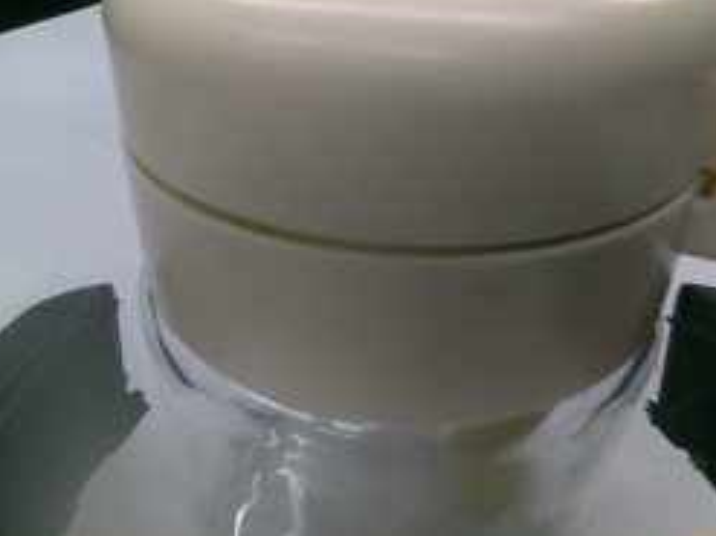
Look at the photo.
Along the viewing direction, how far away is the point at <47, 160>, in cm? 27.8 cm.
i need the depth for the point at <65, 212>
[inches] 9.6 in.
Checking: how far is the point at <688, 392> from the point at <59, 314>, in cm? 8.1 cm.
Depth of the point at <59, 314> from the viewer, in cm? 7.3 cm.
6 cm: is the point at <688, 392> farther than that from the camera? Yes.
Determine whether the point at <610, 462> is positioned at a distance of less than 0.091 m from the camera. No.
